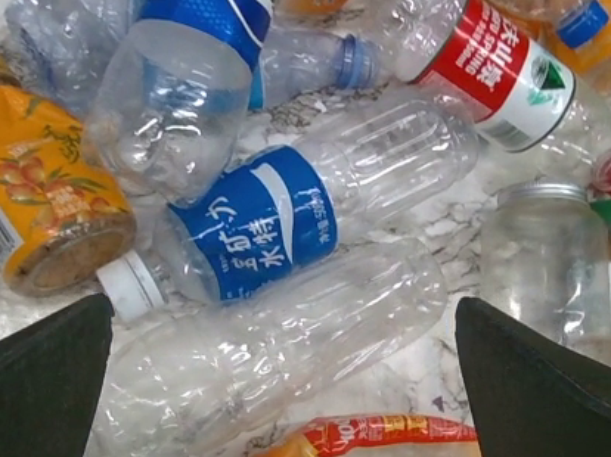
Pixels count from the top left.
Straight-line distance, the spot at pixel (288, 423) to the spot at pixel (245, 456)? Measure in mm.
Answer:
Straight line: 28 mm.
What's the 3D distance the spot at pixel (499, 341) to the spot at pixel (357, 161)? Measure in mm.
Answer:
Roughly 215 mm in a straight line.
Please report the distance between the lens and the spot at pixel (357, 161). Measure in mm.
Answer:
The spot at pixel (357, 161) sits about 321 mm away.
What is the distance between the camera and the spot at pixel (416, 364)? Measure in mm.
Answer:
Close to 345 mm.
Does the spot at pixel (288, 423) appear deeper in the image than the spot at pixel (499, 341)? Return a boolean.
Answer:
True
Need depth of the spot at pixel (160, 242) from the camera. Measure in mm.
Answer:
That's 281 mm.
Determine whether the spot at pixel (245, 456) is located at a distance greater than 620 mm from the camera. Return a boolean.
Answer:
False
